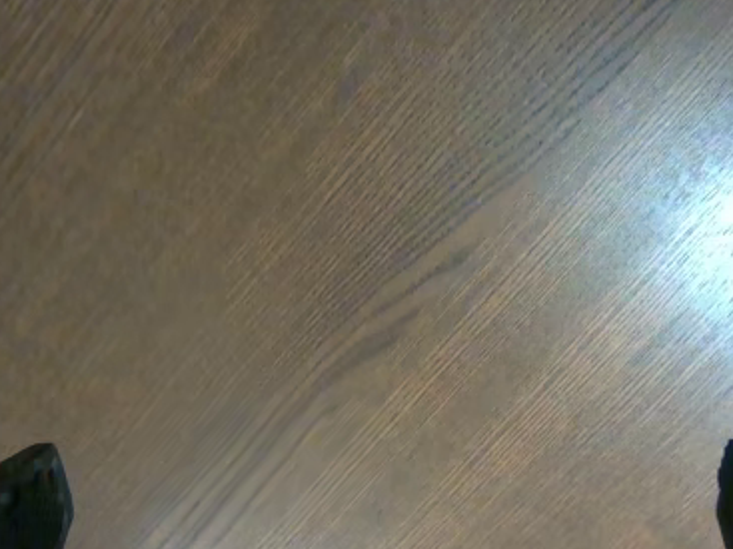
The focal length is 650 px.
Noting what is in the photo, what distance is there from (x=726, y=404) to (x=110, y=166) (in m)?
0.31

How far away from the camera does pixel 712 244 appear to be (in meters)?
0.30

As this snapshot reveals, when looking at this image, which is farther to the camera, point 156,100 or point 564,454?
point 564,454

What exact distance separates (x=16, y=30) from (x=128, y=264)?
0.347ft

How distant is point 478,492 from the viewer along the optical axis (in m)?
0.33

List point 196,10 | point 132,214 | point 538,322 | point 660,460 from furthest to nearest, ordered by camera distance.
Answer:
point 660,460 > point 538,322 > point 132,214 > point 196,10

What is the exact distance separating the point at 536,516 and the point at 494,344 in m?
0.10

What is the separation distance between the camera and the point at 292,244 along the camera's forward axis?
0.29 meters

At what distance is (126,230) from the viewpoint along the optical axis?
285 mm

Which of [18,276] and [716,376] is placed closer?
[18,276]

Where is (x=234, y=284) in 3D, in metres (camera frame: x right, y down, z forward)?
(-0.059, 0.004, 0.293)

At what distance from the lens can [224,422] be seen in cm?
31.1

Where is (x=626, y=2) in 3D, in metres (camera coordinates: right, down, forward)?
(0.110, -0.115, 0.266)

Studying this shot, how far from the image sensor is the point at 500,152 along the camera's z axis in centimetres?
28.2

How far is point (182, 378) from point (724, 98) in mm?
275

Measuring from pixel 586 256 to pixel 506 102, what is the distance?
80mm

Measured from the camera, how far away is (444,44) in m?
0.27

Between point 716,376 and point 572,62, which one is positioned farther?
point 716,376

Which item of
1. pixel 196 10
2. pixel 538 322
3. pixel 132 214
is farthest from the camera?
pixel 538 322

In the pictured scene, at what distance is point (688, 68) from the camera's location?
0.902 ft

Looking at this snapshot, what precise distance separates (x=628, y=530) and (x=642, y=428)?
2.28 inches

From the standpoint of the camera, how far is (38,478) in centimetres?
9.2

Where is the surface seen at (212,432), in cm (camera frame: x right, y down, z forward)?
(-7.3, 7.5, 31.2)
